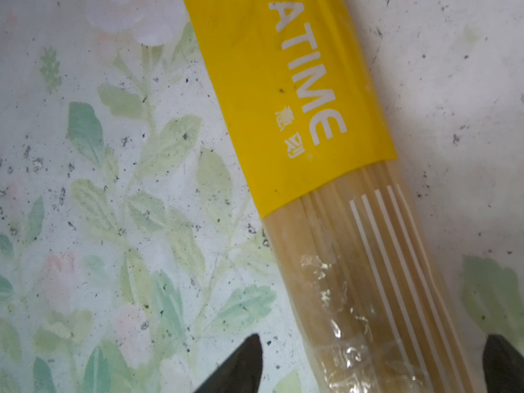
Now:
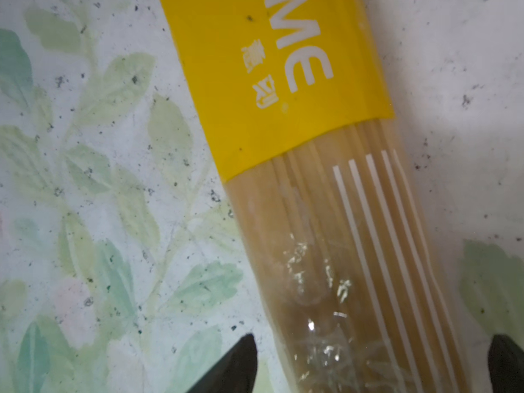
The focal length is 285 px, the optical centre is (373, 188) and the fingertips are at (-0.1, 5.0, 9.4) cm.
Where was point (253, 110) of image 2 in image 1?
[285, 160]
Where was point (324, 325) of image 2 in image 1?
[347, 329]
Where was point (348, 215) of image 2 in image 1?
[363, 239]
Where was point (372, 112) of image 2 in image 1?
[379, 155]
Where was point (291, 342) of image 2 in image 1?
[319, 348]
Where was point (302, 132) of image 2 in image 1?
[324, 175]
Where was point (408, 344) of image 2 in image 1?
[416, 343]
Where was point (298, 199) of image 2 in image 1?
[323, 227]
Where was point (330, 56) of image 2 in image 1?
[344, 115]
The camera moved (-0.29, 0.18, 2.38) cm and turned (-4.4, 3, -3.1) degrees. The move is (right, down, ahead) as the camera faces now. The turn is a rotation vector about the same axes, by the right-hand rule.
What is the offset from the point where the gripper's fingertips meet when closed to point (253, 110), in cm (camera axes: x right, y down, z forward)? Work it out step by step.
Match in image 1: (285, 160)
Lens distortion: small, but non-square pixels can throw off triangulation
Depth by eye ≈ 9.9 cm
Right of the camera = (x − centre x) × depth ÷ focal length = (253 − 373) × 9.9 ÷ 285 = -4.2 cm
Down from the camera = (y − centre y) × depth ÷ focal length = (110 − 188) × 9.9 ÷ 285 = -2.7 cm
Offset = (right, down, depth) − fingertips = (-4.2, -2.7, 9.9) − (-0.1, 5.0, 9.4) = (-4.1, -7.7, 0.5) cm
Between the fingers? no
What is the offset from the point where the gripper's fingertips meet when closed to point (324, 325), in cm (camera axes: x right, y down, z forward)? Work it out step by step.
Match in image 1: (347, 329)
Lens distortion: small, but non-square pixels can throw off triangulation
Depth by eye ≈ 9.3 cm
Right of the camera ≈ -1.6 cm
Down from the camera ≈ 4.2 cm
Offset = (right, down, depth) − fingertips = (-1.6, 4.2, 9.3) − (-0.1, 5.0, 9.4) = (-1.5, -0.8, -0.1) cm
Between the fingers? yes
